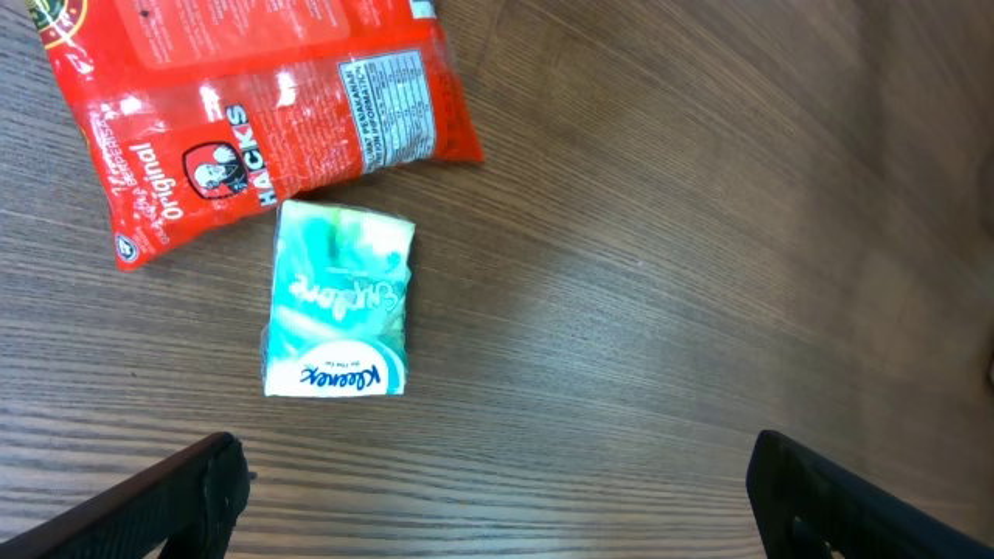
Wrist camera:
**Question:** need width of the packet at (336, 356)
Report lengths in cm. Format: JSON
**Answer:** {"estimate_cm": 4.9}

**Question:** How long is the packet at (336, 356), measured along its longest visible side? Report lengths in cm. Format: JSON
**Answer:** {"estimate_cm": 7.1}

**Question:** Identify the one closer to the camera: the red snack bag or the packet at (336, 356). Format: JSON
**Answer:** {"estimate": "red snack bag"}

